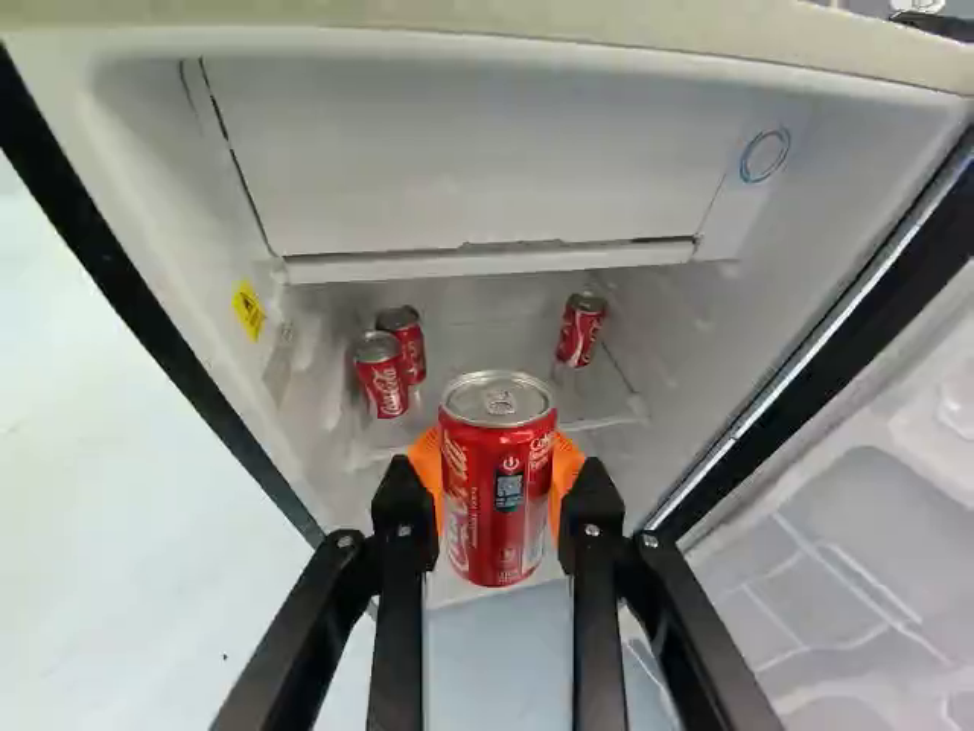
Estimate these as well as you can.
Is the width of the red soda can located at (376, 354) above 0.8 inches? yes
Could you tell me how long the red soda can located at (376, 354) is in the real world? It measures roughly 4.2 inches.
Which is at less depth: the fridge or the red soda can located at (376, 354)? That's the fridge.
Checking: how far is the red soda can located at (376, 354) from the fridge located at (749, 171)? It comes to 15.0 inches.
